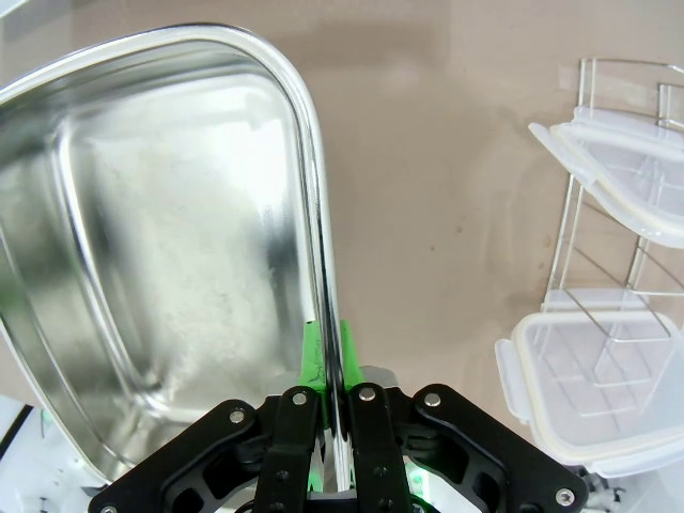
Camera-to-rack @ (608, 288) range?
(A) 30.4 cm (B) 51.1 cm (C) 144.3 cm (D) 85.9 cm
A
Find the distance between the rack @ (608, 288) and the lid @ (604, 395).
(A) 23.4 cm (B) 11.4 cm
B
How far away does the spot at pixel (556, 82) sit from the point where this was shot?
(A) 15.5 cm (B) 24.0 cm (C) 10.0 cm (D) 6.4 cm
B
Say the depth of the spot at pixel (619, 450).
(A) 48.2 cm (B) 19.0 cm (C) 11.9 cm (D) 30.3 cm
B
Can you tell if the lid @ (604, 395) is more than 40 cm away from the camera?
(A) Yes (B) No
B
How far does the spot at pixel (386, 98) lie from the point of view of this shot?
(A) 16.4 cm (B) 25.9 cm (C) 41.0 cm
B
